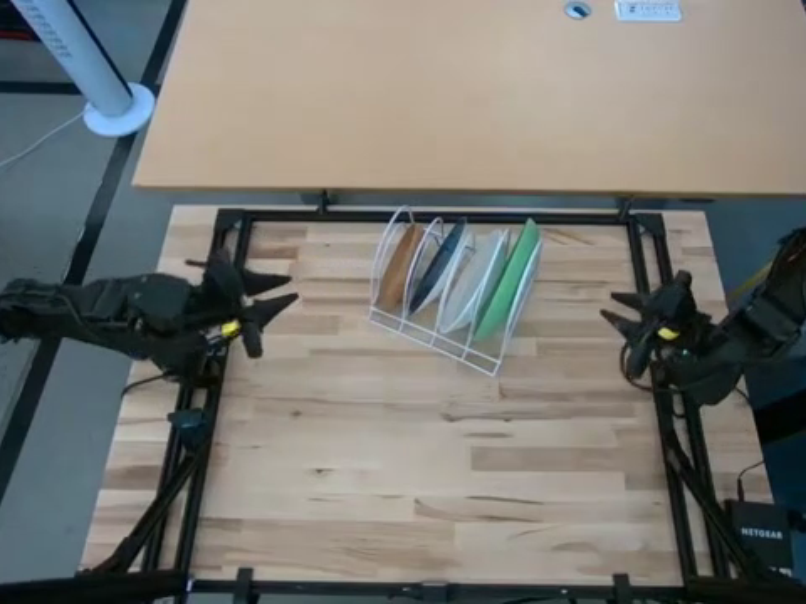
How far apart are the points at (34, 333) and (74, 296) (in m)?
0.176
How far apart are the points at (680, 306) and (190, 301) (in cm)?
67.5
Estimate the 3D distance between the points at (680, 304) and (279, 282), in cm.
58.7
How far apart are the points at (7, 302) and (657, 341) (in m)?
0.937
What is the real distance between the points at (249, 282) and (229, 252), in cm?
5.4
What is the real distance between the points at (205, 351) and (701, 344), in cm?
80.1
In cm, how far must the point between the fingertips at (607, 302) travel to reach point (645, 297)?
5.8
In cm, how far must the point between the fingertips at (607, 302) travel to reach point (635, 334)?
8.4
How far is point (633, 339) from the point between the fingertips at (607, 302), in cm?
8.5
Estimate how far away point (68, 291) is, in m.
0.748
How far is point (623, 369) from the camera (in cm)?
77.0
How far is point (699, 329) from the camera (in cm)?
74.6
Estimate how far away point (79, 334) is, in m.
0.864
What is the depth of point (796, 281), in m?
0.719
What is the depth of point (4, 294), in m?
0.763
